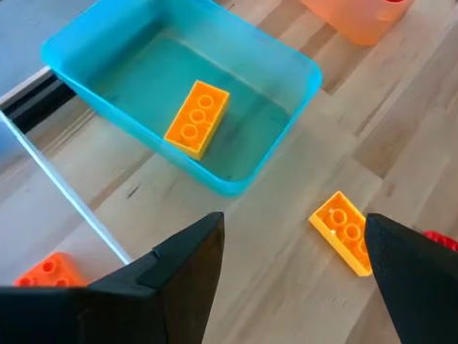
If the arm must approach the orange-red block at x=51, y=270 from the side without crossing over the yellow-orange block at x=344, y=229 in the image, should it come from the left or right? left
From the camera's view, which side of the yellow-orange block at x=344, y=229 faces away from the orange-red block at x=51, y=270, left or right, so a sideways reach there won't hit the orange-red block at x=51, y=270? right
